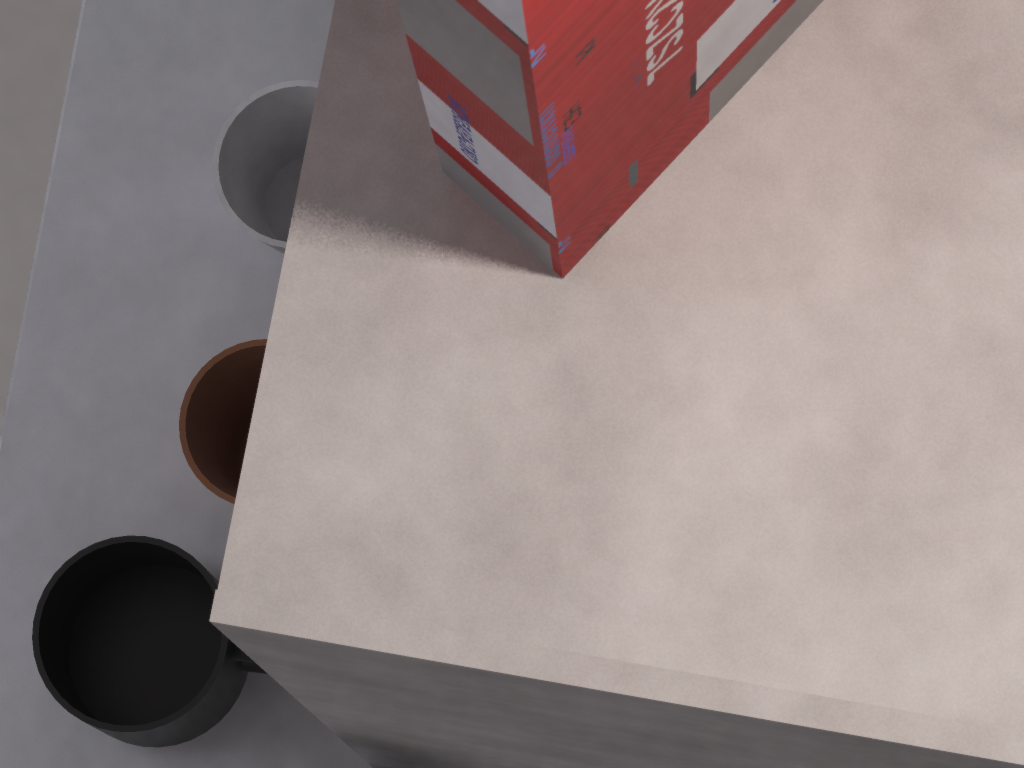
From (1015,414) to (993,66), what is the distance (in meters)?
0.113

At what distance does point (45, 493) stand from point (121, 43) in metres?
0.232

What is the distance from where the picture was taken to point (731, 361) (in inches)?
40.76

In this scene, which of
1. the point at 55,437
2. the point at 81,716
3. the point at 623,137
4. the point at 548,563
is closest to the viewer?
the point at 623,137

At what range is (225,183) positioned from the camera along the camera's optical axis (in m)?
1.565

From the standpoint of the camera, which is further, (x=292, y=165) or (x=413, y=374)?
(x=292, y=165)

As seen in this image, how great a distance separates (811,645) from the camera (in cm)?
101.7

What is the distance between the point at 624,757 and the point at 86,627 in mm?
427

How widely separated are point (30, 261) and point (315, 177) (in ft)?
4.408

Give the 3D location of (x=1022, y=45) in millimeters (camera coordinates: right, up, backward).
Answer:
(163, 108, -1051)

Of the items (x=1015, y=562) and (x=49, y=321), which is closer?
(x=1015, y=562)

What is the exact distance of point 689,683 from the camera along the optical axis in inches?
39.98

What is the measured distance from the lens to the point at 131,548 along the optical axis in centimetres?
154.5

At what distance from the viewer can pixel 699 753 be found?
3.851ft

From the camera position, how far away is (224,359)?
59.97 inches

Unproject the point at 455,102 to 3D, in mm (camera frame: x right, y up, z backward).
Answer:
(-16, 80, -934)

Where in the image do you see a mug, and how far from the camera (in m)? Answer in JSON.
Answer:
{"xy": [137, 643], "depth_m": 1.594}

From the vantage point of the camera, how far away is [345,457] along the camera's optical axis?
1.035 meters
